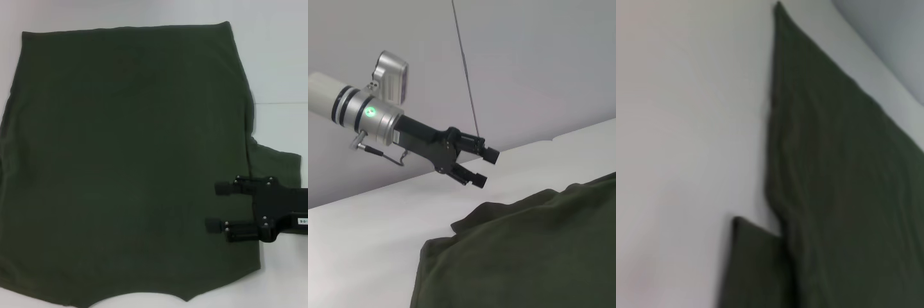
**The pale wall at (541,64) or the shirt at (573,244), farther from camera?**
Checking the pale wall at (541,64) against the shirt at (573,244), the farther from the camera turns out to be the pale wall.

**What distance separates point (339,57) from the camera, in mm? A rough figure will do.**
Measured from the camera, point (339,57) is 757 millimeters away.

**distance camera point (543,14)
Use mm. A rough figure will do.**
Relative to the camera, point (543,14) sits at a depth of 839 millimeters.

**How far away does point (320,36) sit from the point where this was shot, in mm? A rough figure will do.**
Point (320,36) sits 737 millimeters from the camera.

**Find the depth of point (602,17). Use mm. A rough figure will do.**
Judging by eye, point (602,17) is 877 millimeters from the camera.

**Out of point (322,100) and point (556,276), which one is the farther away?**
Of the two, point (322,100) and point (556,276), the farther is point (322,100).

